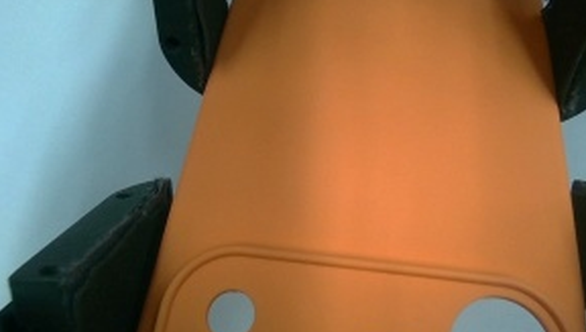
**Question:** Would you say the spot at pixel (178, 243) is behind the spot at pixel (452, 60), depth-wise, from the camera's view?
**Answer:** No.

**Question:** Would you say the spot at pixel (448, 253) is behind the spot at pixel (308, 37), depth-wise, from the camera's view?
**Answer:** No.

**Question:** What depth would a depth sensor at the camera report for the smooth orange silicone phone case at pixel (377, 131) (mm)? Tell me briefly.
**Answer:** Close to 85 mm.

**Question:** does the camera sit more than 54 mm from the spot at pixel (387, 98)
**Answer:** Yes.

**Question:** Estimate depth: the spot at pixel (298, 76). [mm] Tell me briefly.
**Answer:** I'd say 92 mm.

